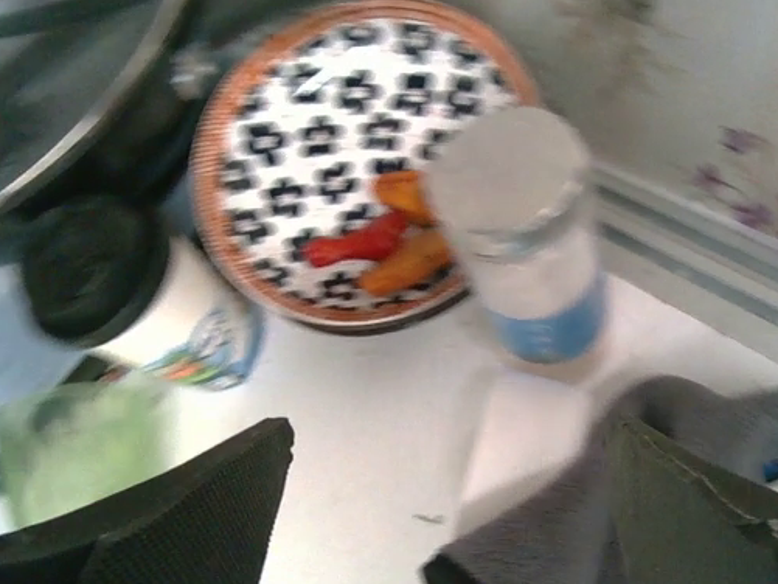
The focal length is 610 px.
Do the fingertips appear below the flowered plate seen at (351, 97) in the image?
Yes.
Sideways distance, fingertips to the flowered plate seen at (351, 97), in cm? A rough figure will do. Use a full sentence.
Measured left/right from the fingertips, the flowered plate sits 5 cm left.
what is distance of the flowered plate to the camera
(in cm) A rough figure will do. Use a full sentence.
The camera sees the flowered plate at a depth of 38 cm.
